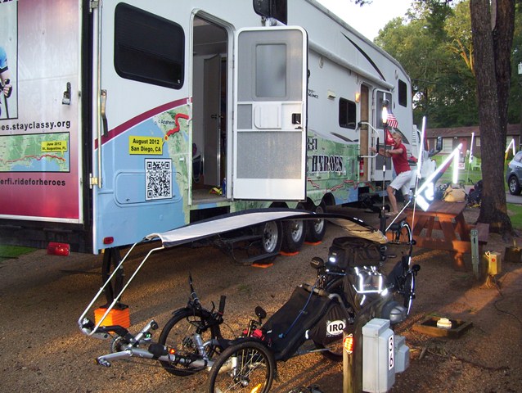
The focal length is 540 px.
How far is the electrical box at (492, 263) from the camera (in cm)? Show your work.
Opposite edges: (492, 251), (492, 276)
True size ≈ 31.3 cm
Size in the image = 276 - 251 = 25 px
Depth = focal length · true size / size in the image = 540 · 31.3 / 25 = 676.1 cm
